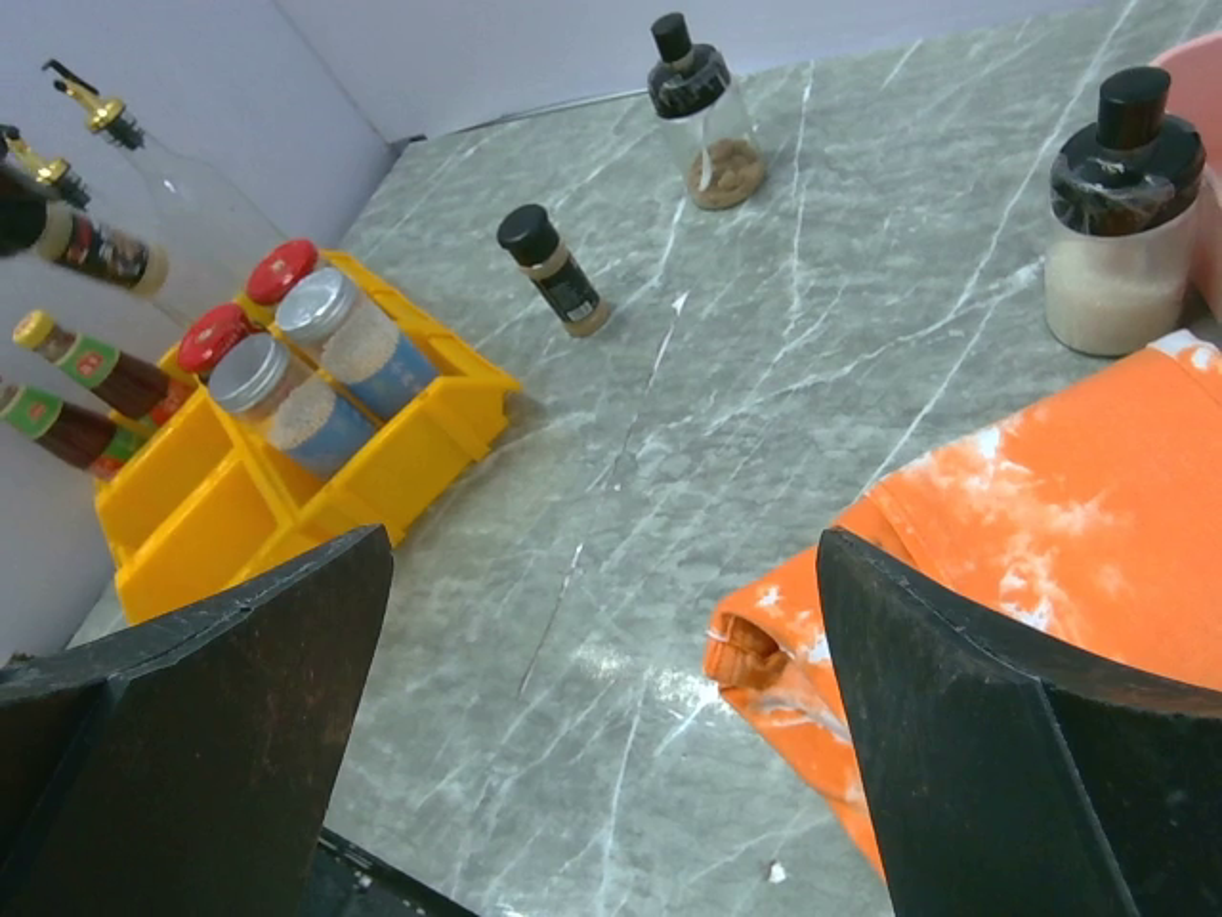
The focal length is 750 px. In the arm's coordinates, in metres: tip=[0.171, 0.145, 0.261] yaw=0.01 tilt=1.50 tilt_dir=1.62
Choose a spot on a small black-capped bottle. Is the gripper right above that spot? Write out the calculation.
Small black-capped bottle: at (527, 234)
Where the gripper would land: (865, 793)
Error right in the picture ≈ -0.148 m
Error up in the picture ≈ 0.355 m
Picture right, in the arm's axes = (cos(yaw), sin(yaw)) = (cos(0.01), sin(0.01)) = (1.000, 0.010)
Picture up, in the arm's axes = (-sin(yaw), cos(yaw)) = (-0.010, 1.000)
Move = error right * picture right + error up * picture up = -0.148 * (1.000, 0.010) + 0.355 * (-0.010, 1.000) = (-0.152, 0.354) m
Goal = tip + move = (0.171, 0.145) + (-0.152, 0.354) = (0.019, 0.499) m
Distance to move = sqrt((-0.152)^2 + 0.354^2) = 0.385 m
Lined up (within 0.02 m)? 0.385 >= 0.02, so no
